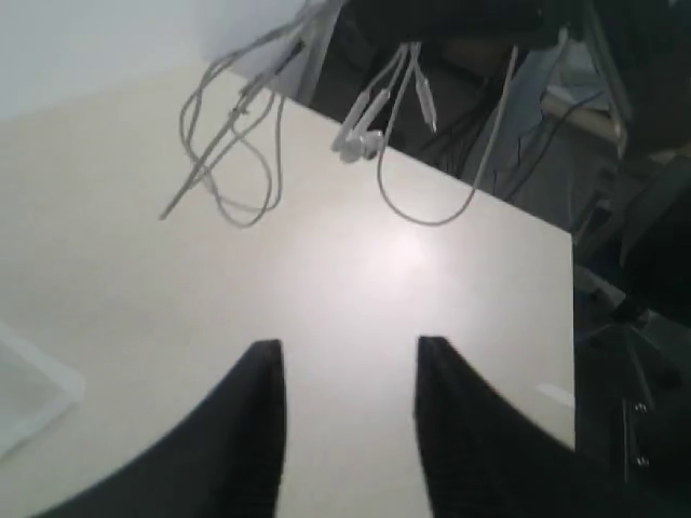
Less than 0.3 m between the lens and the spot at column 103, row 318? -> no
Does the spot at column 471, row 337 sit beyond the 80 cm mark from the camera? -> no
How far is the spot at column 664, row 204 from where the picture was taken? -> ~136.0 cm
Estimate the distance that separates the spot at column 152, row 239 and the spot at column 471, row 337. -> ~34.9 cm
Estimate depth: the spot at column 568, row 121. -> ~159.5 cm
